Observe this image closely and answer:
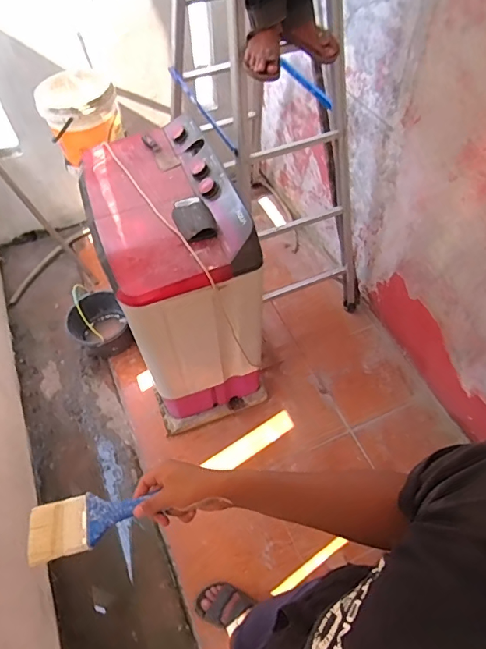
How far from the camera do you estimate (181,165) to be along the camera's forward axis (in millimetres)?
1383

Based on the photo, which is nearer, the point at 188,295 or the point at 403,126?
the point at 188,295

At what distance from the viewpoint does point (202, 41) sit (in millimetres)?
2040

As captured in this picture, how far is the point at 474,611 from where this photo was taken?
8.71 inches

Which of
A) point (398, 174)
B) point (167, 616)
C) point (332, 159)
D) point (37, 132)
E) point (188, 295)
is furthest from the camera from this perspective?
point (37, 132)

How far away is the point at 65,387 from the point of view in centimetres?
187.9

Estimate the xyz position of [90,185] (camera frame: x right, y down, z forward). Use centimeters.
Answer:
(-46.8, -42.8, 136.0)

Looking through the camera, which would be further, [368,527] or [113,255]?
[113,255]

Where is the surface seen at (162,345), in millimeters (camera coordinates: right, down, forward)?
(-243, 64, 1331)

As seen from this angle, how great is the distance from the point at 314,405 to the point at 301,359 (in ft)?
0.859

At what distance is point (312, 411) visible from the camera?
1791 millimetres

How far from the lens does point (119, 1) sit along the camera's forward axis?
5.934ft

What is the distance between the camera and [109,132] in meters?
1.811

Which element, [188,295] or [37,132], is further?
[37,132]

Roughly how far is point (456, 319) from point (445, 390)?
0.350 m

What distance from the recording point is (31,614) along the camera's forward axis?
48.65 inches

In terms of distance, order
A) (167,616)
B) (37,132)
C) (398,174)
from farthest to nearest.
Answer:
(37,132), (398,174), (167,616)

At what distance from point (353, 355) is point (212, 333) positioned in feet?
3.083

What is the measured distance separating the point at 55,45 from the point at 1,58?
0.219 m

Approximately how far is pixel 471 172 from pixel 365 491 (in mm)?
1069

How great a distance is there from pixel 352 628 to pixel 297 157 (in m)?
2.159

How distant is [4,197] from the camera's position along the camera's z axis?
2.199 m

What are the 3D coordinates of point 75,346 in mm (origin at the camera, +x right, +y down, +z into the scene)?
(-771, 102, 2031)
